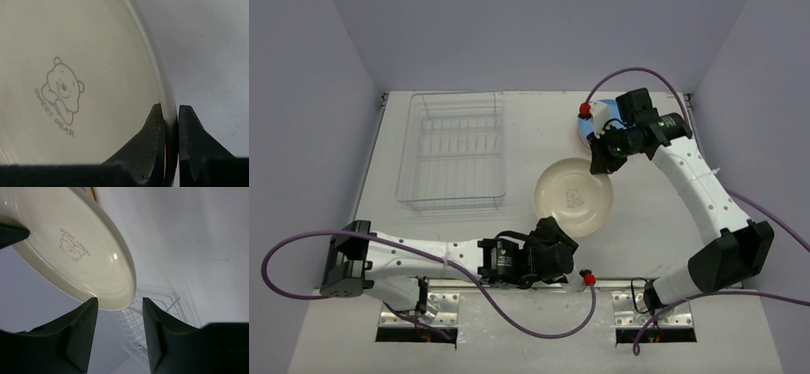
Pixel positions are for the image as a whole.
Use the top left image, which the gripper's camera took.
quick check: the surface at (172, 80) or the surface at (22, 59) closer to cam? Tell me briefly.
=> Going with the surface at (22, 59).
dist the surface at (110, 110) to the cream plate near (53, 69) (metres)? Tell me briefly.
=> 0.050m or so.
Estimate the camera's range to the cream plate near (53, 69). Answer in metres. Answer in a sentence.
=> It's about 0.204m away.
Tell me which of the surface at (60, 115) and the surface at (233, 98) is more distant from the lens. Answer in a sentence.
=> The surface at (233, 98) is the more distant one.
If you measured straight from the surface at (172, 80) to the surface at (233, 98) with a ruler, what would you get (metres)? Tell me briefly.
=> Approximately 0.077m.
Given the surface at (153, 0) and the surface at (110, 110), return the one farther from the camera. Answer in a sentence.
=> The surface at (153, 0) is more distant.
